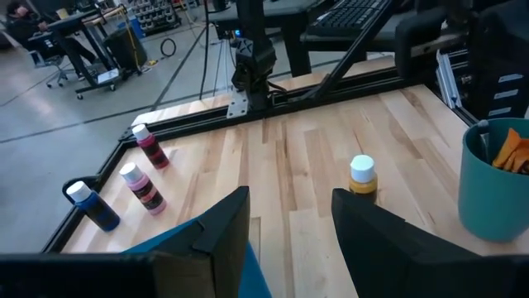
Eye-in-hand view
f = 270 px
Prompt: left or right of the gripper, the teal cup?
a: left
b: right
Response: b: right

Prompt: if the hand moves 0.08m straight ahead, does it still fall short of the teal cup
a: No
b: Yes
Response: b: Yes

